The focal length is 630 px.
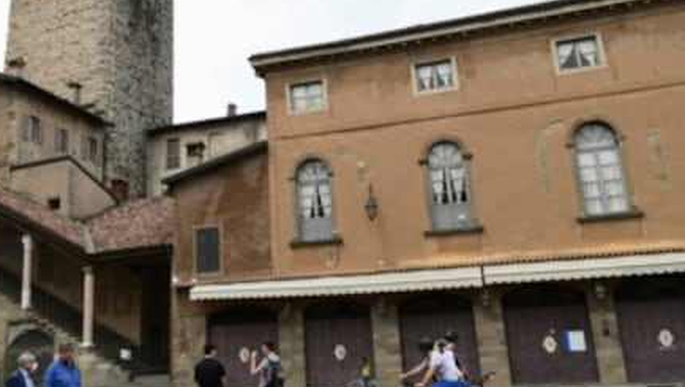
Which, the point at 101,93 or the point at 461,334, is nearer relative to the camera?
the point at 461,334

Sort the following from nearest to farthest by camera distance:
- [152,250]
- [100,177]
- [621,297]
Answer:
[621,297] → [152,250] → [100,177]

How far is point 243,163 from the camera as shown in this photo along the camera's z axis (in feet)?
65.7

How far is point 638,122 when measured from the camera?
18.1 metres

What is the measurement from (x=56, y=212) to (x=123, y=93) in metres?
11.8

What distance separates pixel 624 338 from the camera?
17.1 meters

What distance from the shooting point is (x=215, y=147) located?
32660 millimetres

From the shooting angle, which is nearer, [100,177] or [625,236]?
[625,236]

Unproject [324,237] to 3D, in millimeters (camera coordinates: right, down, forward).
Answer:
(-591, 1323, 18698)

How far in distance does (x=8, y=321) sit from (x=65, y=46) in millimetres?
20262

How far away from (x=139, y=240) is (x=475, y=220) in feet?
38.6

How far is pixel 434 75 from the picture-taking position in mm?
19464

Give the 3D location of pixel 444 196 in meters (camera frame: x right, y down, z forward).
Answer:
(2.85, 0.11, 18.50)

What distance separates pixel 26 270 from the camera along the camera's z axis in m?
20.4

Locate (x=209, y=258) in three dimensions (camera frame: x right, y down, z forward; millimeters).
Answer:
(-4198, 2025, 19293)

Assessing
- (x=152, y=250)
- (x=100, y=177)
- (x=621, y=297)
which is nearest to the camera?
(x=621, y=297)

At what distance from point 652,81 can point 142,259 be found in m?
16.7

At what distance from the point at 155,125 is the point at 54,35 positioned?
768cm

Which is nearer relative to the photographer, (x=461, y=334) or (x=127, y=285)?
(x=461, y=334)

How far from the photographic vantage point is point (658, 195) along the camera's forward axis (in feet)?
57.4

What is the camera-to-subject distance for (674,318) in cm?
1699

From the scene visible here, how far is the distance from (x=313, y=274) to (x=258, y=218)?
2611 millimetres

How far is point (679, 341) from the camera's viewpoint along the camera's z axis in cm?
1683
